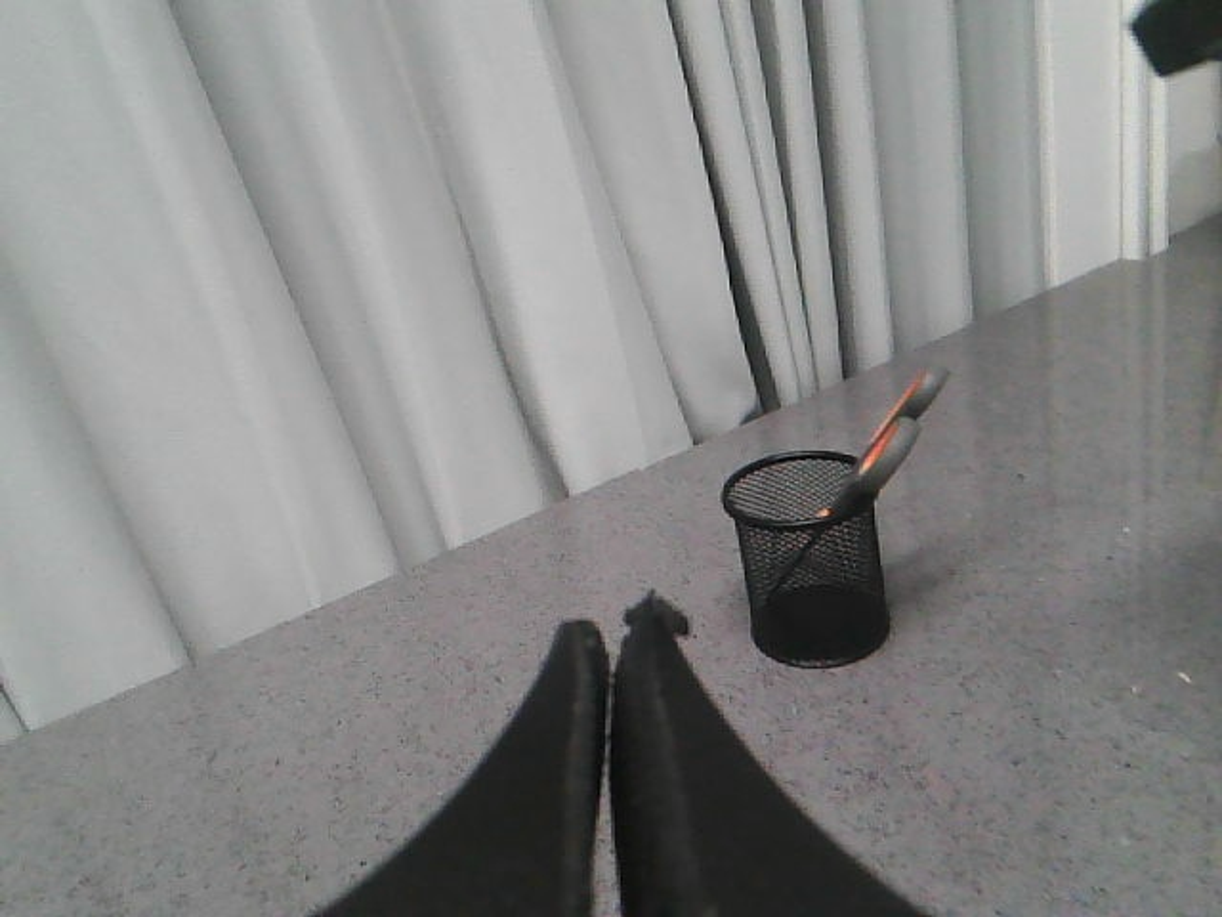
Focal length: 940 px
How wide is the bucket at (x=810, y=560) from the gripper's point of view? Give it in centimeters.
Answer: Width-wise, the bucket at (x=810, y=560) comes in at 7 cm.
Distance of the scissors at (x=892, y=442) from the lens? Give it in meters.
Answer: The z-distance from the camera to the scissors at (x=892, y=442) is 0.49 m.
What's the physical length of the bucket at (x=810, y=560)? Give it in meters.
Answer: End to end, the bucket at (x=810, y=560) spans about 0.12 m.
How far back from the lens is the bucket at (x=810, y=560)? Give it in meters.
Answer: The bucket at (x=810, y=560) appears at a camera distance of 0.51 m.
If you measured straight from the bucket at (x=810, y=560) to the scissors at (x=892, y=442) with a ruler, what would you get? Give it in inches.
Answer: Taking depth into account, the bucket at (x=810, y=560) and the scissors at (x=892, y=442) are 3 in apart.
